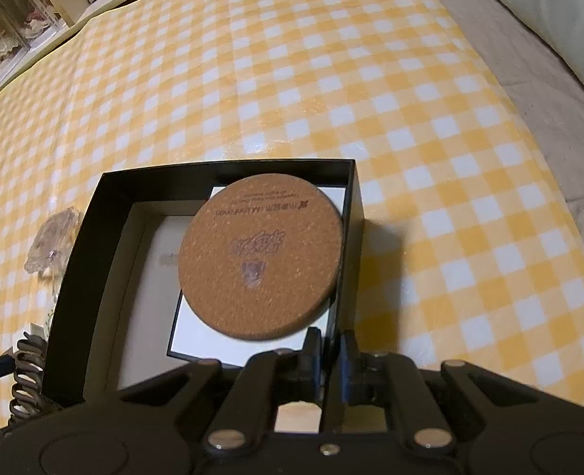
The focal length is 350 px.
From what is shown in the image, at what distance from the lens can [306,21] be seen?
1.137 ft

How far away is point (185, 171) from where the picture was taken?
223 mm

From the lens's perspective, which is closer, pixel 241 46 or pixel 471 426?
pixel 471 426

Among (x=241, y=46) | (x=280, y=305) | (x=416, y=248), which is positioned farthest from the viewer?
(x=241, y=46)

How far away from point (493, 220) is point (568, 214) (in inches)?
2.55

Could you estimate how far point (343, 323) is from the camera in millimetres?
174

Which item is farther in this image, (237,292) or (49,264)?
(49,264)

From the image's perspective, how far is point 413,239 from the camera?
22.4 centimetres

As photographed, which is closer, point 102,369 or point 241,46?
point 102,369

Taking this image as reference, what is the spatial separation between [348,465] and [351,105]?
0.282 metres

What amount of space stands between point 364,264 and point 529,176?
0.146m

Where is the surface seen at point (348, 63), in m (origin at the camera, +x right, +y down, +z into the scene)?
(0.050, -0.167, 0.305)

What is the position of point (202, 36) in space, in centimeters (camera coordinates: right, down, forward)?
(-12.1, -25.5, 38.6)

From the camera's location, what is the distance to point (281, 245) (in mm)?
185

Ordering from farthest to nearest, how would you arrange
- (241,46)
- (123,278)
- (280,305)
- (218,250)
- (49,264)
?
(241,46)
(49,264)
(123,278)
(218,250)
(280,305)

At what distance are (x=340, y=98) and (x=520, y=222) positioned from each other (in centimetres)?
18.0

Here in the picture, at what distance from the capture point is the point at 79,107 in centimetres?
41.1

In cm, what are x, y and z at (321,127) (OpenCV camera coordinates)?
(2.4, -9.2, 28.2)

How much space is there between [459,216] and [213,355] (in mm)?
181

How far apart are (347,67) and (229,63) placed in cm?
13.4

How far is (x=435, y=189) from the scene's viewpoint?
23.4 cm

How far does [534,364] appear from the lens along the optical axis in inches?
6.57

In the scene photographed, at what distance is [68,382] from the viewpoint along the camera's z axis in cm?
19.5
